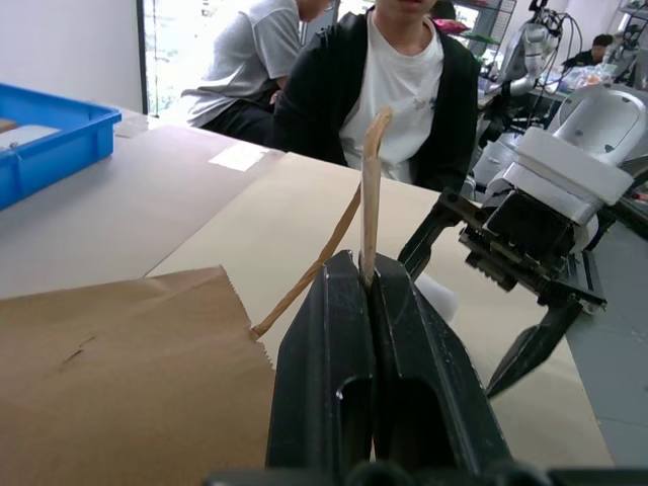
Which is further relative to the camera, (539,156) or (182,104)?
(182,104)

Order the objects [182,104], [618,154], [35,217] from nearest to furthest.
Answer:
[618,154] < [35,217] < [182,104]

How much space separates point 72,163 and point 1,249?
16.1 centimetres

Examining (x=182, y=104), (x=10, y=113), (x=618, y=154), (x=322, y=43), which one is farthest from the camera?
(x=182, y=104)

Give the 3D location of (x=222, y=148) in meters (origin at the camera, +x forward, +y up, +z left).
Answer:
(0.685, 0.164, 0.174)

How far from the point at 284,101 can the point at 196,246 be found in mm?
620

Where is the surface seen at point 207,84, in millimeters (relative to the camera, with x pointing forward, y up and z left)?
(1290, 519, 378)

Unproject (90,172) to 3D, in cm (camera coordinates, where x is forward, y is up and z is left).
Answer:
(53.1, 9.5, 31.3)

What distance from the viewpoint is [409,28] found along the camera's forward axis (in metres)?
0.883

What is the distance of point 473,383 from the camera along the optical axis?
0.202 feet

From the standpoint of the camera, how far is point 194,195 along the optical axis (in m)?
0.523

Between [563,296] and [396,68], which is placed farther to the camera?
[396,68]

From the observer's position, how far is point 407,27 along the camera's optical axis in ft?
2.889

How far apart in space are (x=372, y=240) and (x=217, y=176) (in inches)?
21.29

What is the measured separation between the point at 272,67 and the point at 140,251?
1004 mm

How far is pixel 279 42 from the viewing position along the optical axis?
1205mm

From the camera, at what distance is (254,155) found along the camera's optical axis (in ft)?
2.242

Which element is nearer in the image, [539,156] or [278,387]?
[278,387]

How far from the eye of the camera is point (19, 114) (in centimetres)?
58.2

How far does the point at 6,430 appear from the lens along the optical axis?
20.5cm

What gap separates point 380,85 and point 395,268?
3.029ft

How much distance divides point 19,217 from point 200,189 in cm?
20.5

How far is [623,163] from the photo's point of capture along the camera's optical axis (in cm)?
20.9
